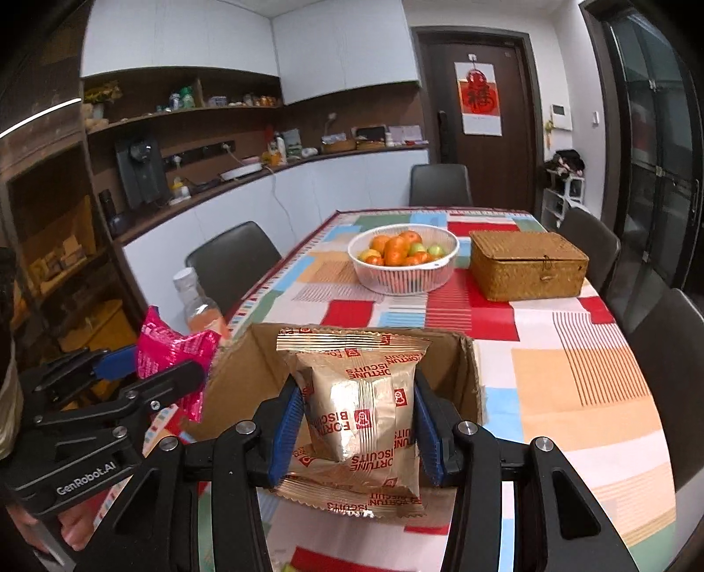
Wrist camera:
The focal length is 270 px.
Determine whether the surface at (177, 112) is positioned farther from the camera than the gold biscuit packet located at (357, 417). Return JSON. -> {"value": true}
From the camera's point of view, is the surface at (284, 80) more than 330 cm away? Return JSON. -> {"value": false}
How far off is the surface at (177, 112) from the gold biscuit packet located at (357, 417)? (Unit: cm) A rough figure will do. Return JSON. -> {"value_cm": 162}
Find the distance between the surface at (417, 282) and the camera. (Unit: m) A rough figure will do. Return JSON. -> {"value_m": 0.53}
